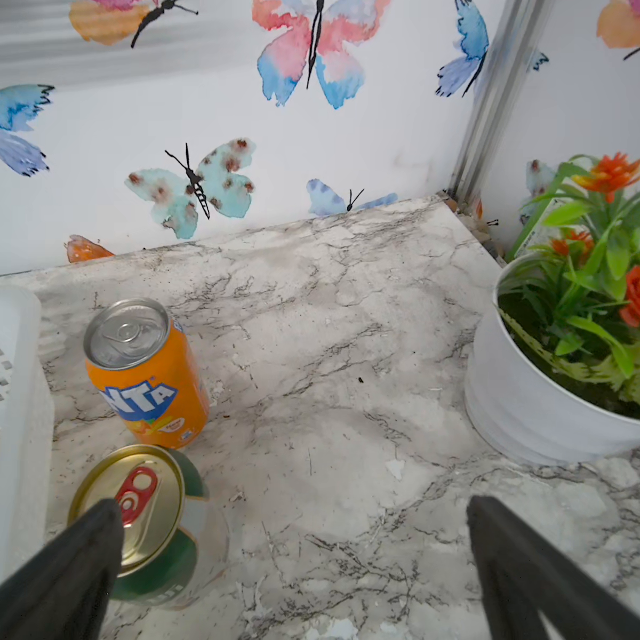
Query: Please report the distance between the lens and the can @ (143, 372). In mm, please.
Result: 218 millimetres
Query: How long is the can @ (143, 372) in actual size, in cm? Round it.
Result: 12 centimetres
